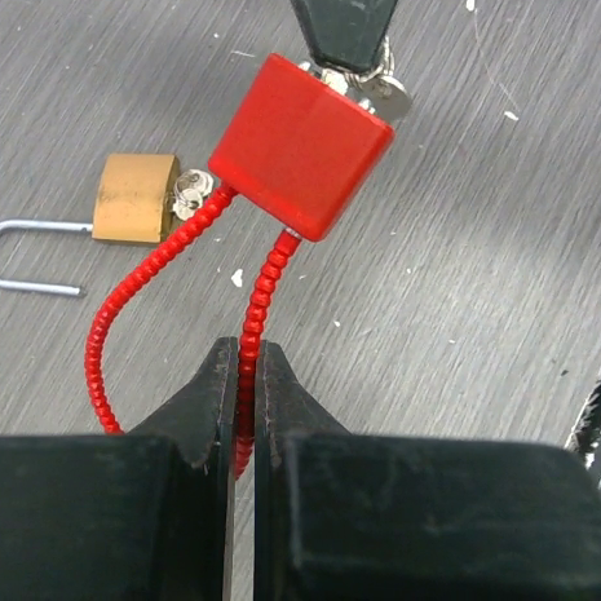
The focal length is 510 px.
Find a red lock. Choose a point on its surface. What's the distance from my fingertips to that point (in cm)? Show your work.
Where the fingertips would meet: pixel (241, 351), depth: about 14.9 cm
Red lock: pixel (299, 147), depth: about 11.6 cm
Ahead = object depth - fingertip depth = 11.6 - 14.9 = -3.3 cm
Right of the fingertips: about 1.4 cm
Down from the fingertips: about -5.0 cm
Total distance = sqrt(ahead^2 + right^2 + down^2) = sqrt((-3.3)^2 + 1.4^2 + (-5.0)^2) = 6.2 cm
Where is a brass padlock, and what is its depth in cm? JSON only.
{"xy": [147, 197], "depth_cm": 30.0}
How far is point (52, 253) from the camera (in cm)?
32.2
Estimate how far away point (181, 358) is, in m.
0.292
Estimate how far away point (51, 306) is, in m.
0.314
